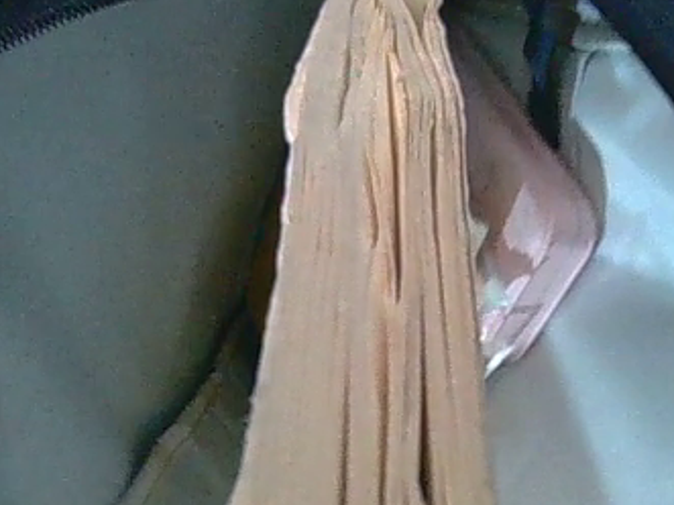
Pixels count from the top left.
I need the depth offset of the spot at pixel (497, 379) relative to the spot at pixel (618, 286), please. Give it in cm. ~6.2 cm.
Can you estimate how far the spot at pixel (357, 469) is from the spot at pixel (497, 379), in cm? ~36.1 cm.
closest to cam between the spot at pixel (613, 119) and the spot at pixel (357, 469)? The spot at pixel (357, 469).
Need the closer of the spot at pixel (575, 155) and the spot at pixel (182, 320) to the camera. The spot at pixel (182, 320).
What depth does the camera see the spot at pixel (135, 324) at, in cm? ~26.5 cm.
